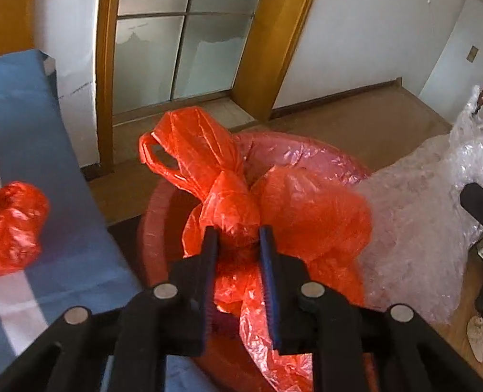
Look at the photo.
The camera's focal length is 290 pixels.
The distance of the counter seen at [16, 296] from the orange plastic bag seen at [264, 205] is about 15.5 cm.
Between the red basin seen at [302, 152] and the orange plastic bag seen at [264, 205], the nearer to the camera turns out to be the orange plastic bag.
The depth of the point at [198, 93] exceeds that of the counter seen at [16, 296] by 146.8 cm.
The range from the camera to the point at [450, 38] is 351.0 cm.
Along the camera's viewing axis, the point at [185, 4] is 109.7 cm out.
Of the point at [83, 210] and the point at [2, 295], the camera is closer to the point at [2, 295].
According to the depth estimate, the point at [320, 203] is 13.6 cm from the camera.
